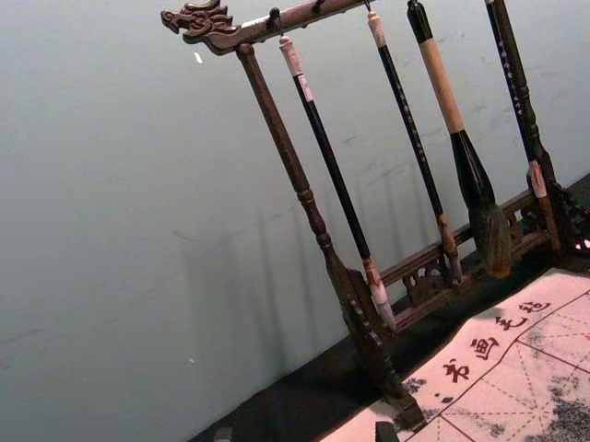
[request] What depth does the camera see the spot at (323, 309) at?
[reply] 40.4cm
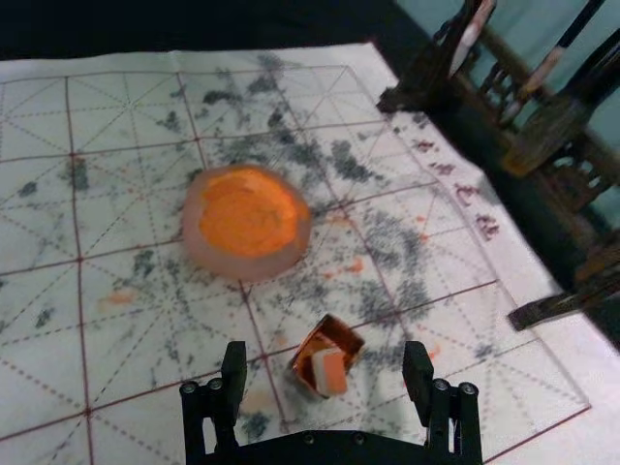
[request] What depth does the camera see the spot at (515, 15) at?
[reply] 42.2cm
